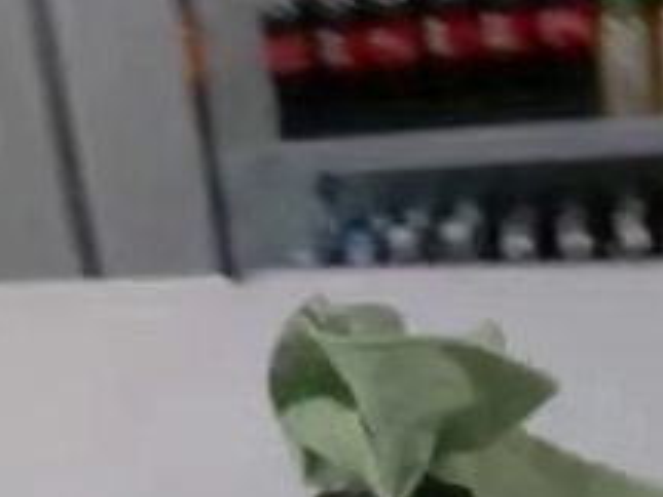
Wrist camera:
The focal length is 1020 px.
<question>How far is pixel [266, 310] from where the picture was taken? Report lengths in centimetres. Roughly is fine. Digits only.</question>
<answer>57</answer>
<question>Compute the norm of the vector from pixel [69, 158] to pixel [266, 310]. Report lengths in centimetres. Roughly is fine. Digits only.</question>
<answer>166</answer>
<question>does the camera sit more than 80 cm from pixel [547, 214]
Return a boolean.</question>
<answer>true</answer>
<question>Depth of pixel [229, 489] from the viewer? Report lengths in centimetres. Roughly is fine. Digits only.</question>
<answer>41</answer>
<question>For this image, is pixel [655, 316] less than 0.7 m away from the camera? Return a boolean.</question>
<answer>true</answer>
